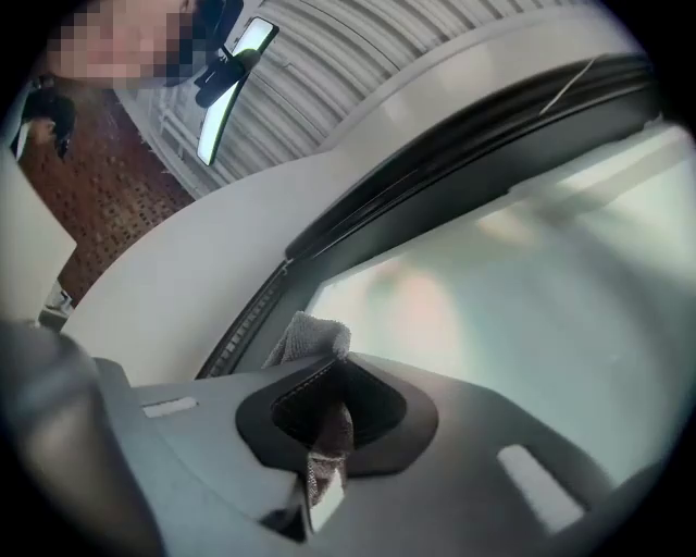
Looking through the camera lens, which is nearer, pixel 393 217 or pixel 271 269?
pixel 393 217

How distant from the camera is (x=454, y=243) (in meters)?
0.169

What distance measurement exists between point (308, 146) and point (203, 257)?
129.2 cm

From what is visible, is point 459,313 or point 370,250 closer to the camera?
point 459,313

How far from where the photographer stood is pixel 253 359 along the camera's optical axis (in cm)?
22.8

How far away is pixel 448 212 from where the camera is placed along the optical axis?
0.193 meters

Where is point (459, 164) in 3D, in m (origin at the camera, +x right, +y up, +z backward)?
(0.130, 0.125, -0.147)

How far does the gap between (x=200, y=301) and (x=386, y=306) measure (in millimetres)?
354

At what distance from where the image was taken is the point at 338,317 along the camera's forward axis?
0.234 m

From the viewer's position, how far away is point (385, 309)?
0.587 ft

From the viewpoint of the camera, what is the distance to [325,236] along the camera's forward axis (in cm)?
28.3

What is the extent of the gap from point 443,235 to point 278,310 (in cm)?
30.0

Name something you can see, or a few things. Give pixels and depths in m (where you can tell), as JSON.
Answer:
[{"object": "ceiling lamp", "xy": [231, 77]}, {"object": "cloth", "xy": [314, 335], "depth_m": 0.112}]

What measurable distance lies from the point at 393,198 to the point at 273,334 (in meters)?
0.294

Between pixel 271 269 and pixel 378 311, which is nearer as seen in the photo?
pixel 378 311

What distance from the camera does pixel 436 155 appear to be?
0.502 ft

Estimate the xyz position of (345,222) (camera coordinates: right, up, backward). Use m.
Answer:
(-0.003, 0.079, -0.252)

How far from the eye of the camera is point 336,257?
309 millimetres
